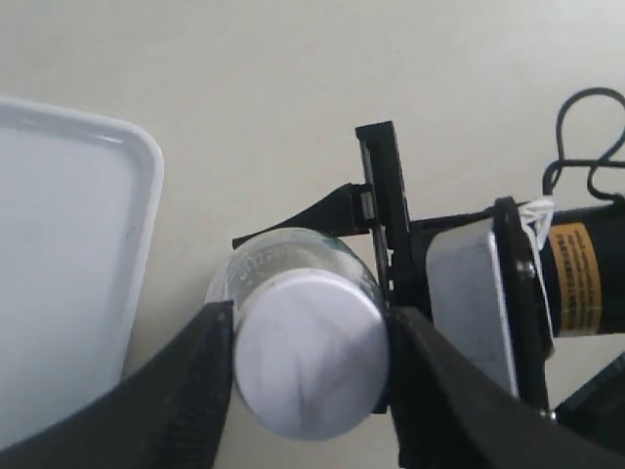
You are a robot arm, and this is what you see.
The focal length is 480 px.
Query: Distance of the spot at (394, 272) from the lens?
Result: 21.8 cm
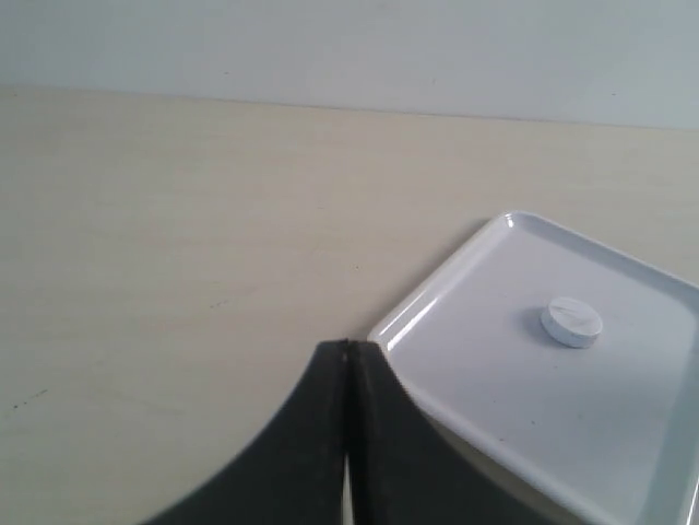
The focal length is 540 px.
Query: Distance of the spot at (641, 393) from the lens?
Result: 35.8 cm
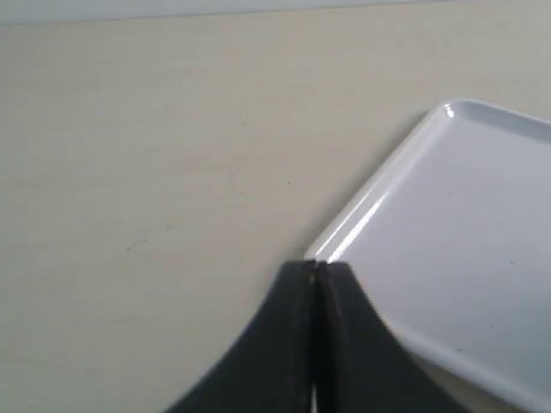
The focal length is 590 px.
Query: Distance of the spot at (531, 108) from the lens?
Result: 50.6 cm
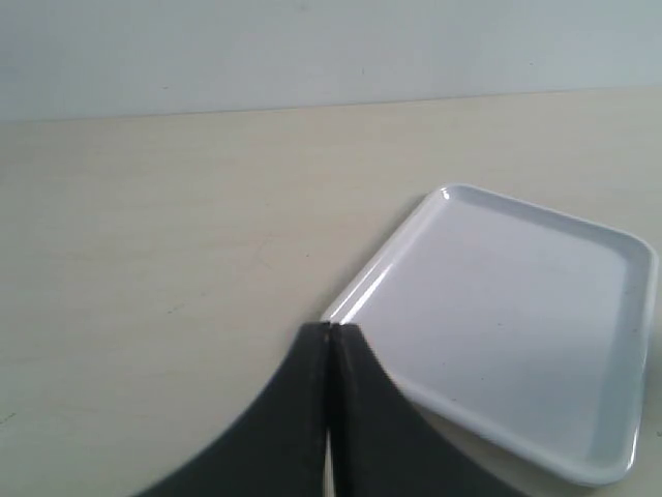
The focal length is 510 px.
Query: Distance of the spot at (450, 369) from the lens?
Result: 33.8 cm
